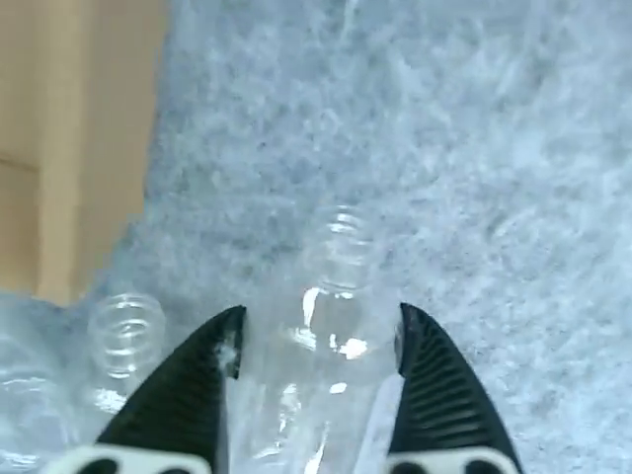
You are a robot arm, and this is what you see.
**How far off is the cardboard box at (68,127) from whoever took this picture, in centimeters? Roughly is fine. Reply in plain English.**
From the viewpoint of this photo, the cardboard box at (68,127) is 7cm away.

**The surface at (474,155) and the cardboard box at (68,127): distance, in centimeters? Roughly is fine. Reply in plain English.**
In the real scene, the surface at (474,155) and the cardboard box at (68,127) are separated by 8cm, point to point.

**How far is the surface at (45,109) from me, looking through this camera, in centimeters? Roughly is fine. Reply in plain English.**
Looking through the camera, the surface at (45,109) is about 7cm away.

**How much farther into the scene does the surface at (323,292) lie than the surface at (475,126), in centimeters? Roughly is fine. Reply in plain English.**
How much farther the surface at (323,292) is than the surface at (475,126) from the camera: 2cm.

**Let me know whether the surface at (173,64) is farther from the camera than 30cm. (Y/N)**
N.

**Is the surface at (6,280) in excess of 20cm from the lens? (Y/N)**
N.

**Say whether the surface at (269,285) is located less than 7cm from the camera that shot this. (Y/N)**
N.

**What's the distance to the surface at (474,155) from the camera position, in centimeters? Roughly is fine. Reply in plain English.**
Along the camera's viewing axis, the surface at (474,155) is 11cm out.

